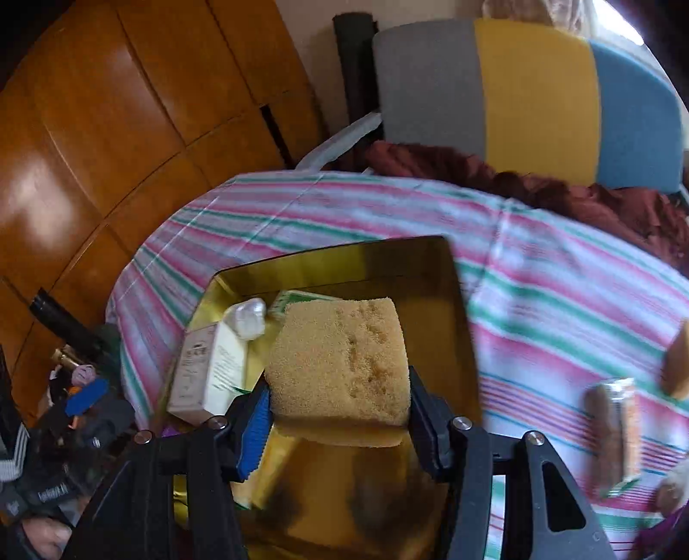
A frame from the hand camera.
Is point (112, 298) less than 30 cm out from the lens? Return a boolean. False
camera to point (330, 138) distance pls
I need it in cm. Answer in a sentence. The camera is separated from point (330, 138) by 70.7 cm.
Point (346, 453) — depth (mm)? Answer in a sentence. In camera coordinates, point (346, 453) has a depth of 187 mm.
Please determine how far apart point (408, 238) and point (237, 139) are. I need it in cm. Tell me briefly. Straight-line distance, point (408, 238) to point (237, 139): 100.2 cm.
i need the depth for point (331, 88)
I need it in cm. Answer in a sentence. Point (331, 88) has a depth from the camera of 101.9 cm.
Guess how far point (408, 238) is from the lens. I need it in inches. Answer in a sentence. The distance between the lens and point (408, 238) is 9.3 in.
